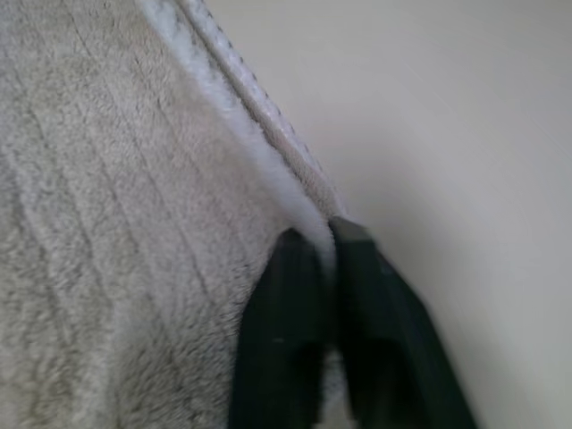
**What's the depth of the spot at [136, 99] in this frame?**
10.1 cm, roughly.

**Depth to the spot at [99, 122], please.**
Around 9.5 cm.

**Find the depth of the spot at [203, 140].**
The depth is 9.9 cm.

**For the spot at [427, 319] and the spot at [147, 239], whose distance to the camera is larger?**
The farther one is the spot at [147, 239].

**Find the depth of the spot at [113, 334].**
Depth: 7.3 cm.

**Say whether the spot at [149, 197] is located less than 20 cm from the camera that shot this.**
Yes

